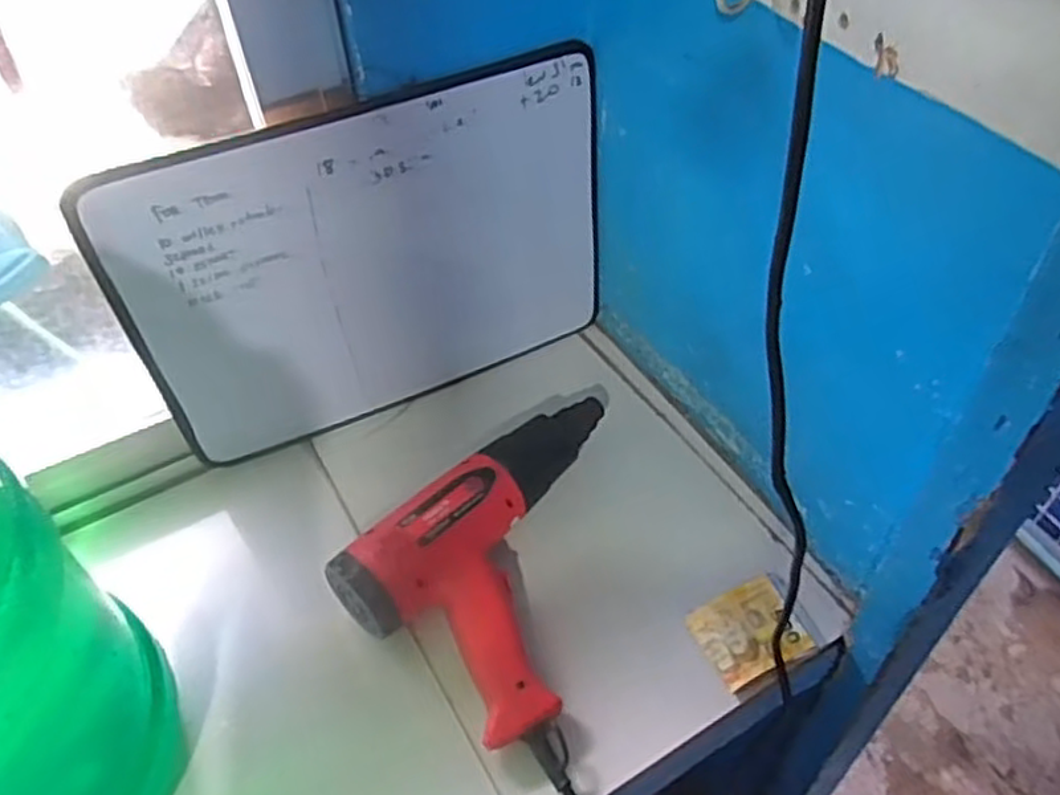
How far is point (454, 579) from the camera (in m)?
0.605
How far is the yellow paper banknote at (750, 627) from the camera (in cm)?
62.5
